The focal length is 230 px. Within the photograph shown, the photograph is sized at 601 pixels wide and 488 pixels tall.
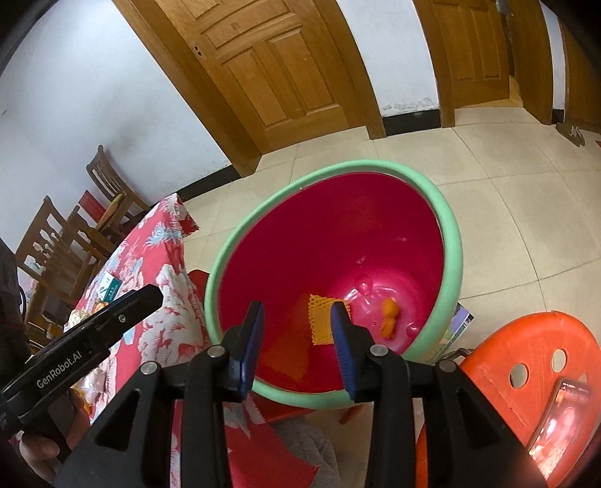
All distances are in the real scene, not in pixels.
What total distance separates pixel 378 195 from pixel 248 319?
0.661 ft

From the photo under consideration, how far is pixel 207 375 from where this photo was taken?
0.06 metres

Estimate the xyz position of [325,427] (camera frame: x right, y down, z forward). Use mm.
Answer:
(76, 499, 500)

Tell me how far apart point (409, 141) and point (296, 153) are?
705 mm

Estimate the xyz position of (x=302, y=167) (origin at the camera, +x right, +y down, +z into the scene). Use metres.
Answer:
(0.026, -0.466, 1.276)

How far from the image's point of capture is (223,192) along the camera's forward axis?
153.1 cm

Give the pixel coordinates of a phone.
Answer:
(560, 417)

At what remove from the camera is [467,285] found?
0.57 metres

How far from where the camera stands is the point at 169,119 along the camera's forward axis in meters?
1.15

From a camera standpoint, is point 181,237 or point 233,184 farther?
point 233,184

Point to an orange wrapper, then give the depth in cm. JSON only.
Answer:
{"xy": [389, 319], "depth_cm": 34.3}

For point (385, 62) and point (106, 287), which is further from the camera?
point (385, 62)

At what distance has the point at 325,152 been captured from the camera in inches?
50.38

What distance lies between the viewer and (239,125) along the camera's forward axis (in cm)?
136.4

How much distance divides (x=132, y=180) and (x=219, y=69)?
3.961 feet

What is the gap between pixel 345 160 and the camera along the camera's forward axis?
116.2 centimetres

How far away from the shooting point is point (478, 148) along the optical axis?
81.8 centimetres

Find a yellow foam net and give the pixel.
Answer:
[321,319]

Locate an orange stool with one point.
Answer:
(526,360)

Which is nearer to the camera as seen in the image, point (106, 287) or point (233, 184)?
point (106, 287)

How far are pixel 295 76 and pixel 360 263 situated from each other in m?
1.25
